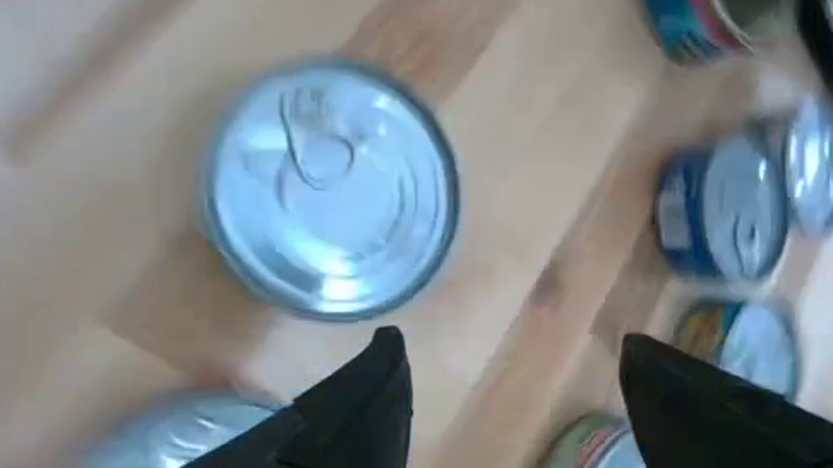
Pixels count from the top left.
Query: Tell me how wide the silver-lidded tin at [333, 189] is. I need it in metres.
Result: Close to 0.080 m.
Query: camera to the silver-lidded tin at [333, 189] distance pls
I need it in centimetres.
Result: The camera is 17.7 cm from the silver-lidded tin at [333, 189].
